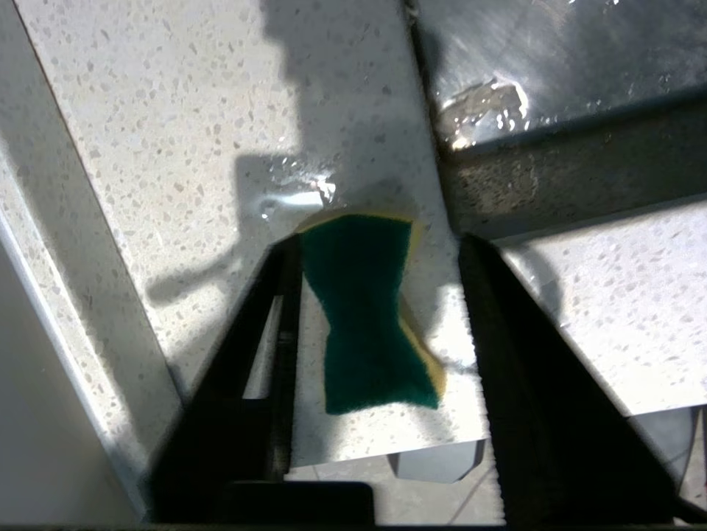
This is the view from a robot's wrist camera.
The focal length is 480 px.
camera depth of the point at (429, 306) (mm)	225
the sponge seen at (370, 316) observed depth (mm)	205
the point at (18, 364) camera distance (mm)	178
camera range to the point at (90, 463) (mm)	201
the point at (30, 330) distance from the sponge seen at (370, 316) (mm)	140
